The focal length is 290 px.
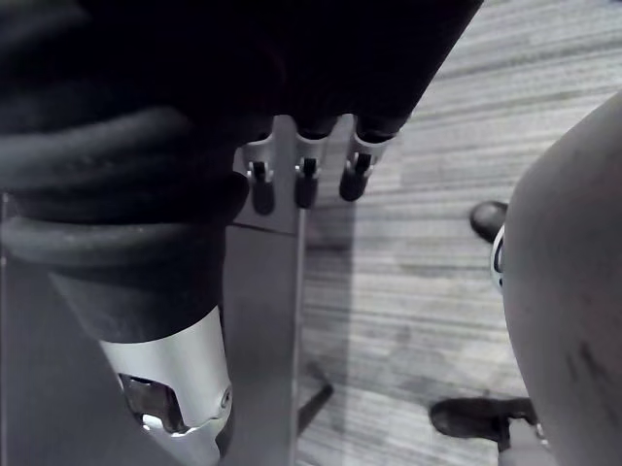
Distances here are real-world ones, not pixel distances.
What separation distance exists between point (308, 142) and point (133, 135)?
86 mm

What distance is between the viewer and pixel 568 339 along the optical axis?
10.9cm

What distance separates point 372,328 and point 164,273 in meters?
0.597

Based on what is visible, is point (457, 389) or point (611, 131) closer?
point (611, 131)

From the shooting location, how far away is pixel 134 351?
0.063 m

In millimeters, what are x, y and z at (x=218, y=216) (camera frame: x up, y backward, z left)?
(6, -63, 17)

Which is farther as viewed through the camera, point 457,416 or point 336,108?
point 457,416

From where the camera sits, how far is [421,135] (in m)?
0.553

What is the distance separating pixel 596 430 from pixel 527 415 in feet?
1.707

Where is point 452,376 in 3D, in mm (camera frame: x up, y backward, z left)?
(-240, -539, -279)

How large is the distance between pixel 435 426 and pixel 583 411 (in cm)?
53.2

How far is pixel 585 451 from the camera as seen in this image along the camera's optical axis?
0.103m

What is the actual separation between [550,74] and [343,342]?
602 mm

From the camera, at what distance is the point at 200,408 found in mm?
75

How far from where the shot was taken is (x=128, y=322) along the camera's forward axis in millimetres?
60

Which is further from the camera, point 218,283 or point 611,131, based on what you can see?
point 611,131

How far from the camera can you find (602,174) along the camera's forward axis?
0.101 meters

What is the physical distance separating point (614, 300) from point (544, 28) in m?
0.605

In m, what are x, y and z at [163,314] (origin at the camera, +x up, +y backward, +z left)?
(-0.015, -0.062, 0.029)

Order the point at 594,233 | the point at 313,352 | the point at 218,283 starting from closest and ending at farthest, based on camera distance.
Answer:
the point at 218,283
the point at 594,233
the point at 313,352

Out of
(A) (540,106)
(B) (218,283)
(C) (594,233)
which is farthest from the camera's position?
(A) (540,106)

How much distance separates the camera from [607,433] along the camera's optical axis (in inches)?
3.78

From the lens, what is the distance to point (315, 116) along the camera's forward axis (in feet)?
0.271
